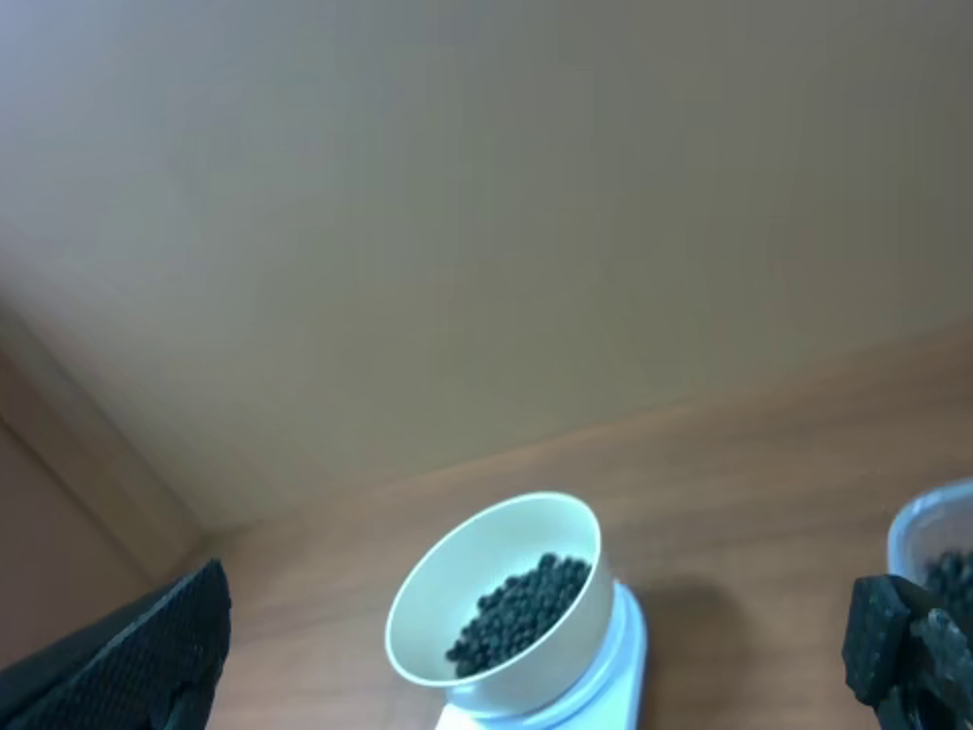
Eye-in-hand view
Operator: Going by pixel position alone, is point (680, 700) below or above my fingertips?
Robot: Below.
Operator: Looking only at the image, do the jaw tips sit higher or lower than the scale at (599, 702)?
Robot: Higher.
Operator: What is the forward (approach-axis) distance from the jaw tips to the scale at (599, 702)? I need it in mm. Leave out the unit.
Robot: 222
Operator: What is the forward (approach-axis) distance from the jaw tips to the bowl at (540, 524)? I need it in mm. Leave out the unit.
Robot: 350
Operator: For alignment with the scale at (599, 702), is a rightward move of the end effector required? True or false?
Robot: True.
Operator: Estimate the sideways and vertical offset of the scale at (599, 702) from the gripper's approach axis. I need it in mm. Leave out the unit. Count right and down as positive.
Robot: [31, 304]
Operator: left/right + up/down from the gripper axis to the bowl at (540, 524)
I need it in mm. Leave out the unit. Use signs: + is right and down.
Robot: [-9, 261]
